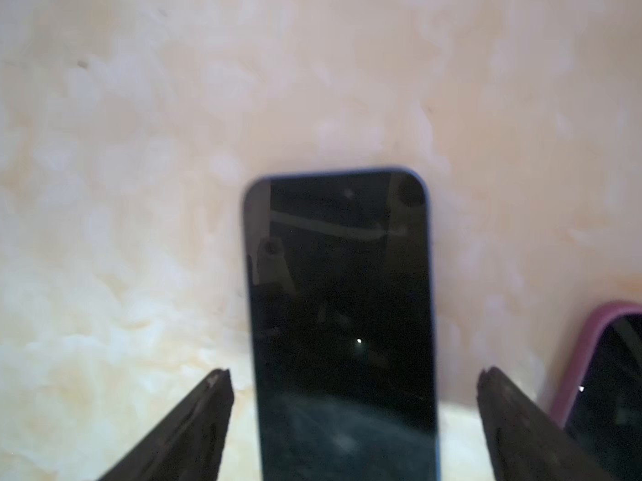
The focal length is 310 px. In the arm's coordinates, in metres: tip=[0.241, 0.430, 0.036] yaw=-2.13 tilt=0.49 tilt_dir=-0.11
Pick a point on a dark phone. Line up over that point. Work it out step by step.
Dark phone: pixel (337, 262)
Going straight down, the gripper lands at: (363, 348)
Gap right in the picture ≈ -0.009 m
Gap up in the picture ≈ 0.031 m
Picture right, in the arm's axes = (cos(yaw), sin(yaw)) = (cos(-2.13), sin(-2.13)) = (-0.531, -0.848)
Picture up, in the arm's axes = (-sin(yaw), cos(yaw)) = (0.848, -0.531)
Move = gap right × picture right + gap up × picture up = -0.009 × (-0.531, -0.848) + 0.031 × (0.848, -0.531) = (0.031, -0.009) m
Target = tip + move = (0.241, 0.430) + (0.031, -0.009) = (0.272, 0.421) m
Distance to move = √(0.031² + (-0.009)²) = 0.032 m
Lined up to begin with (within 0.02 m)? 0.032 ≥ 0.02, so no
